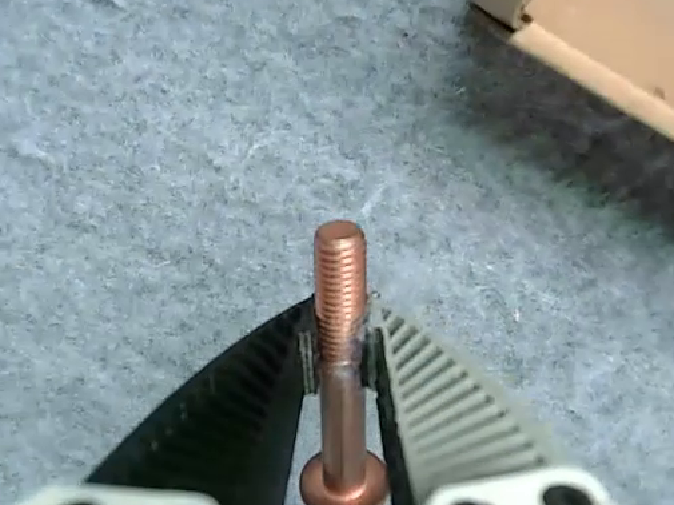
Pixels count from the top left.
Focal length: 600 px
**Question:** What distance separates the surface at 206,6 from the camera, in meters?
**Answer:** It's about 0.152 meters away.

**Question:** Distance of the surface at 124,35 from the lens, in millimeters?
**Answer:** Roughly 157 millimeters from the viewpoint.

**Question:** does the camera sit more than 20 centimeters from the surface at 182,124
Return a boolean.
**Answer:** false

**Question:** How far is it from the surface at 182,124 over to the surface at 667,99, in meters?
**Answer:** Best guess: 0.129 meters.

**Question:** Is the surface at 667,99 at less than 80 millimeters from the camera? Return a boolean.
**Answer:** false

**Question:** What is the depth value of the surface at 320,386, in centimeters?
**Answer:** About 12.6 centimeters.

